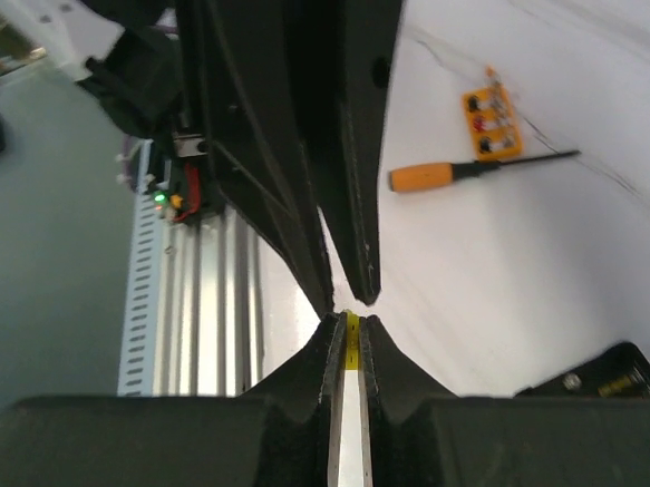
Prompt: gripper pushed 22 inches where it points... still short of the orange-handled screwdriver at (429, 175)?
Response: No.

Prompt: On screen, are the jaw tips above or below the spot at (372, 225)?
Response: Below.

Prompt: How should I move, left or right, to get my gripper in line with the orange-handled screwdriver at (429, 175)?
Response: right

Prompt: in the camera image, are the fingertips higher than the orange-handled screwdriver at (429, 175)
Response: No.

